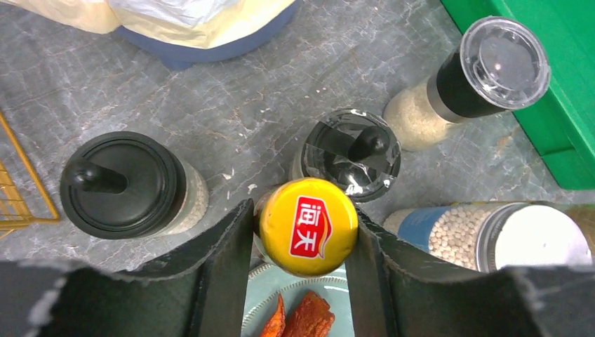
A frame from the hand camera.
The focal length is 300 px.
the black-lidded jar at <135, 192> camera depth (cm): 17
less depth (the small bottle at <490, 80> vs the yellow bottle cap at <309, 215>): yellow bottle cap
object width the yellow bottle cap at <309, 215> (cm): 3
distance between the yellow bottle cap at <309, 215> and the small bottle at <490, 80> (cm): 16
